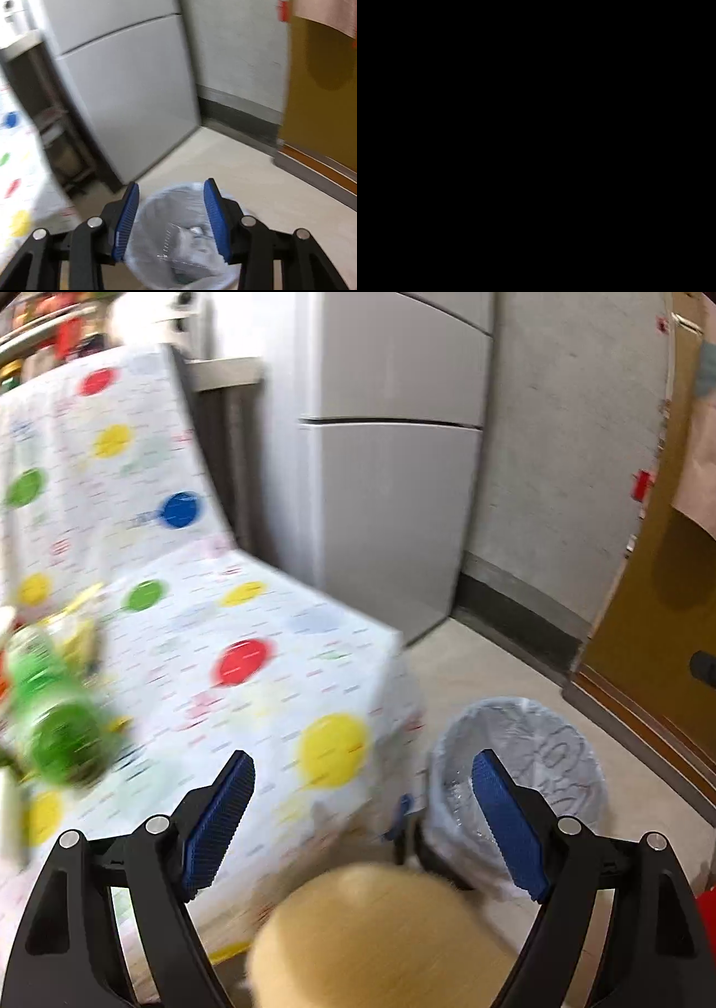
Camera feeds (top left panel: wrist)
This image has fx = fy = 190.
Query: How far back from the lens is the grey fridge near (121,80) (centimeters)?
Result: 60.8 centimeters
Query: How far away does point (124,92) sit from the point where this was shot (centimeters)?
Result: 63.4 centimeters
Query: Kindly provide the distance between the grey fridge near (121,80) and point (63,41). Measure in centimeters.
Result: 24.9 centimeters
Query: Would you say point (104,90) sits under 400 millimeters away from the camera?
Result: no
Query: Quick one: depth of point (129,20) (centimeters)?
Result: 52.7 centimeters
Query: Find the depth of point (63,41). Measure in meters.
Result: 0.412 meters
